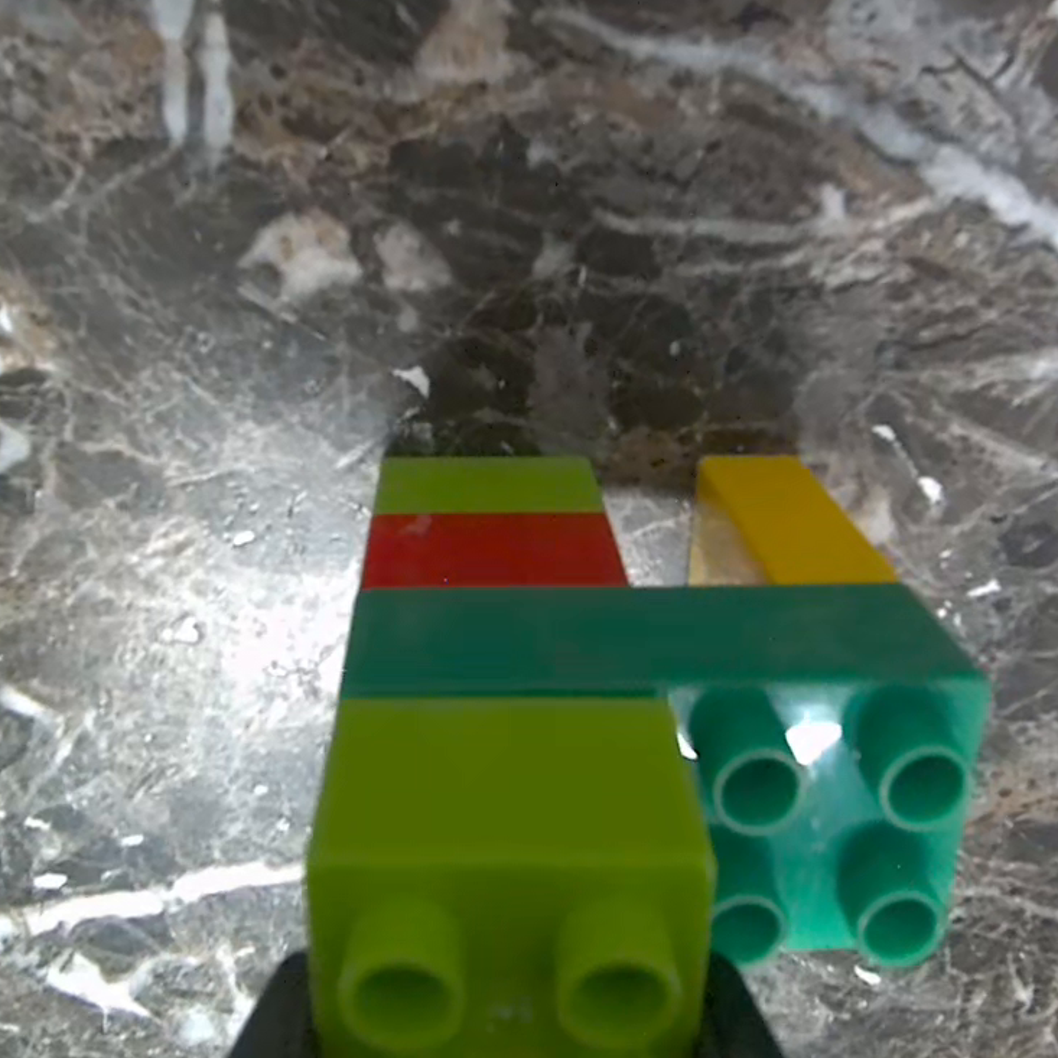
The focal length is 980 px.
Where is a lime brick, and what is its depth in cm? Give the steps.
Location: (504, 847)
Opposite edges: (310, 949), (707, 943)
Size in the image = sqrt((707 - 310)^2 + (949 - 943)^2) = 397 px
True size ≈ 3.2 cm
Distance from the camera = focal length * true size / size in the image = 980 * 3.2 / 397 = 7.9 cm
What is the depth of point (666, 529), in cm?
15.2
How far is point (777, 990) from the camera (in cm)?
18.4
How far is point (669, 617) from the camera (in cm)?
10.4
